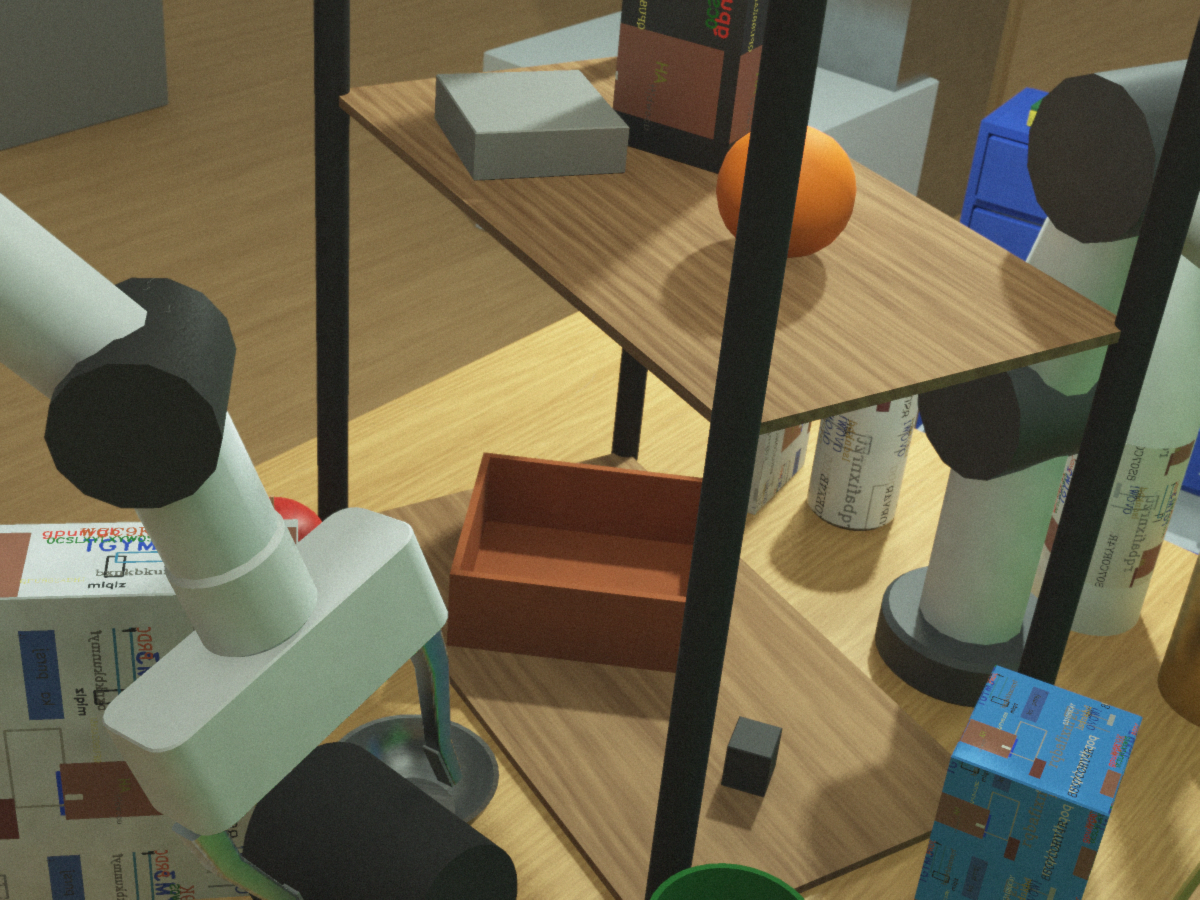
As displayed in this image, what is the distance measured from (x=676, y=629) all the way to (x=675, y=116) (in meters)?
0.314

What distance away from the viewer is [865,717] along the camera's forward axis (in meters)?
1.026

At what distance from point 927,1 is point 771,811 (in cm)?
214.5

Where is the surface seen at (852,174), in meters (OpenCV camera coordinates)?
(0.124, -0.135, 0.819)

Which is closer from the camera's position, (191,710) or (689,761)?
(191,710)

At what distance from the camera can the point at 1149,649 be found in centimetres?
111.9

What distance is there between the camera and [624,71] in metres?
0.931

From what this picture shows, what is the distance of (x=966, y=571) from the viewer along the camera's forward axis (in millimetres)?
1028

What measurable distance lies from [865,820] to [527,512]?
33.6cm

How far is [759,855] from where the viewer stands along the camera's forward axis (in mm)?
920

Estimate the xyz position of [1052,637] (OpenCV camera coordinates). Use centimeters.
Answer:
(24.3, 10.1, 89.6)

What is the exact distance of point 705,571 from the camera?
0.721 meters

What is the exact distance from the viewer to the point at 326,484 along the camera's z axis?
44.26 inches

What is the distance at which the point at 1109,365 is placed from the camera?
2.671 ft

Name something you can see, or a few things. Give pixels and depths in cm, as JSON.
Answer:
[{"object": "box", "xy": [530, 124], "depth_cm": 89.3}, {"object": "can", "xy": [862, 464], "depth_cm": 117.6}]

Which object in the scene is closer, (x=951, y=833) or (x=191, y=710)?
(x=191, y=710)

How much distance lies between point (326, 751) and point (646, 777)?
26.2 centimetres

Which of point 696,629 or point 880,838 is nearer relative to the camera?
point 696,629
